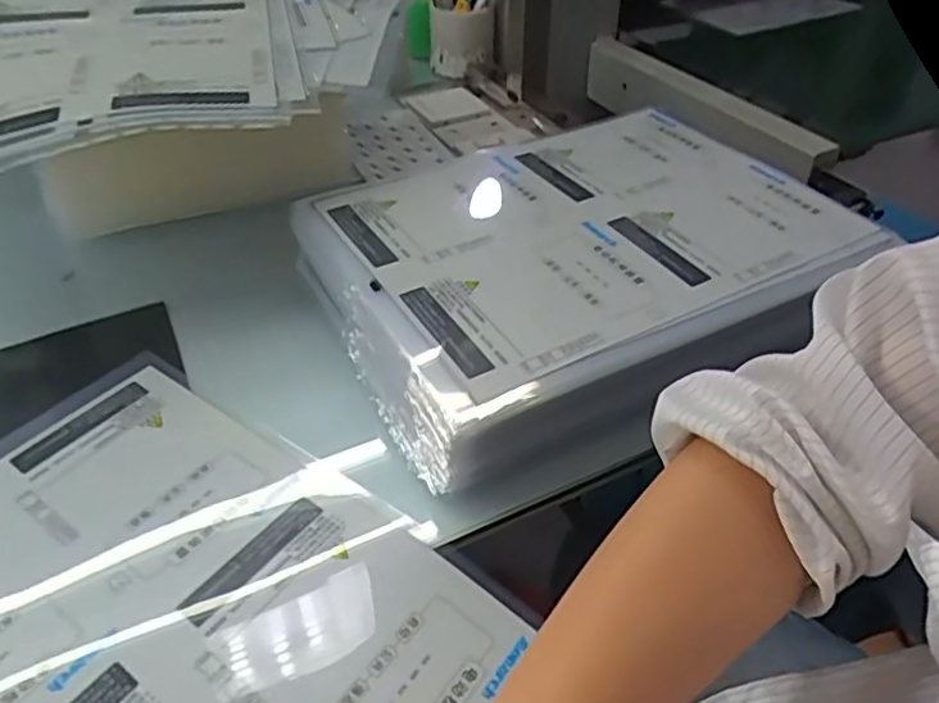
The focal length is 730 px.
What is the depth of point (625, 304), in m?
0.56
